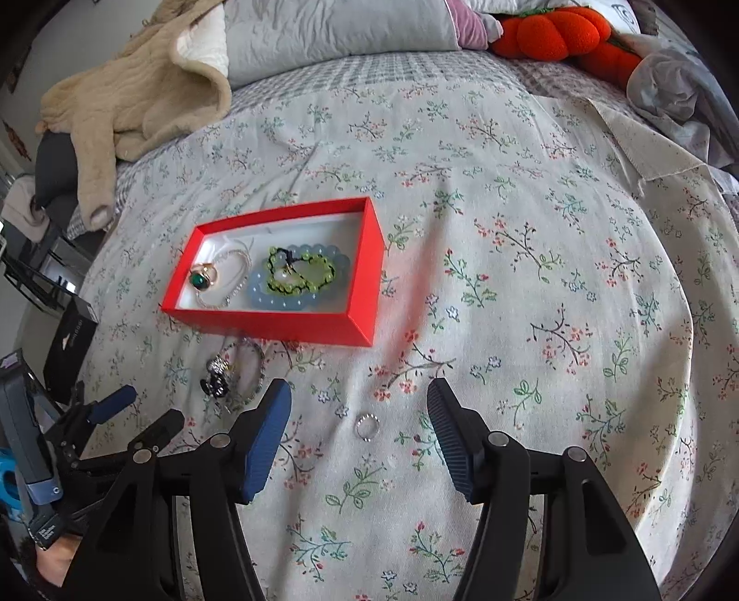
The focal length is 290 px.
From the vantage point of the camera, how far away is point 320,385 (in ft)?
0.661

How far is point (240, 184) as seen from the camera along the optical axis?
36.9 centimetres

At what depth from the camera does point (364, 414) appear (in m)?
0.186

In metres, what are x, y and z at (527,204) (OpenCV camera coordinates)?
(0.157, -0.103, 0.222)

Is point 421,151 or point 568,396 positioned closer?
point 568,396

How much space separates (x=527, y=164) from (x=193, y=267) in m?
0.376

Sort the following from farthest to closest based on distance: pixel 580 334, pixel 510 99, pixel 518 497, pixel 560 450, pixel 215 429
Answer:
1. pixel 510 99
2. pixel 215 429
3. pixel 580 334
4. pixel 560 450
5. pixel 518 497

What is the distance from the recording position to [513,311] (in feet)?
0.622

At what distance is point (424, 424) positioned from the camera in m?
0.172

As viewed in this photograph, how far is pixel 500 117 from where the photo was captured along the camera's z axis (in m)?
0.284

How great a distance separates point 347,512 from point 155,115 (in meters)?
1.084

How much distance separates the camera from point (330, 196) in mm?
280

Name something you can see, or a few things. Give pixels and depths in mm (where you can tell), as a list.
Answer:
- beaded bracelet [256,370]
- beige fleece garment [138,97]
- orange pumpkin plush [558,32]
- grey pillow [332,32]
- small silver ring [366,425]
- red box [356,296]: 166 mm

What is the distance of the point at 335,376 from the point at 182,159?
56.4cm

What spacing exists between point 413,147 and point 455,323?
9.90 inches

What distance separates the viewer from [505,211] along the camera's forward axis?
226 mm

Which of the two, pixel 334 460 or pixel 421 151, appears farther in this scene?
pixel 421 151

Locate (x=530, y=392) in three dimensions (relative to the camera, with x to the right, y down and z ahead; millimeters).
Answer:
(114, 54, 162)
